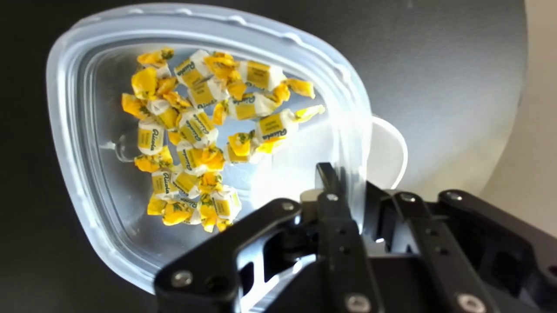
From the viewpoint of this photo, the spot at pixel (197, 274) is 8.6cm away.
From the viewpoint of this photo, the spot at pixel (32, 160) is 30.5cm away.
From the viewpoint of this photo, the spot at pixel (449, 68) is 35.5cm away.
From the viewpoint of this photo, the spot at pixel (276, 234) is 11.1cm away.
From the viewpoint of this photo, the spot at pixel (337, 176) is 15.6cm away.
